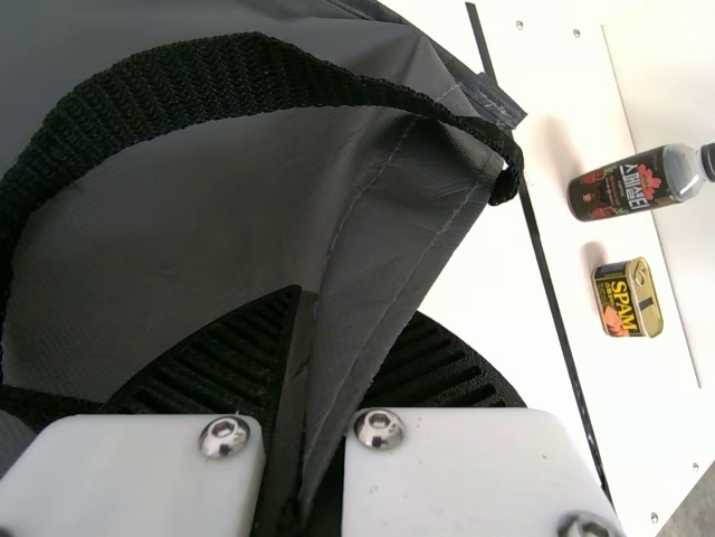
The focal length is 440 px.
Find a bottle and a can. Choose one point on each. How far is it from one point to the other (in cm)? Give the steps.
Bottle: at (664, 176), depth ≈ 45.7 cm
Can: at (623, 288), depth ≈ 52.6 cm
Offset across the image ≈ 12.3 cm
Depth offset = 52.6 − 45.7 = 6.9 cm
Straight-line distance = √(offset across the image² + depth offset²) = √(12.3² + 6.9²) = 14.1 cm
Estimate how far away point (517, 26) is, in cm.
55.2
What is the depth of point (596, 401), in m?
0.523
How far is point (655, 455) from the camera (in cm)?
57.4
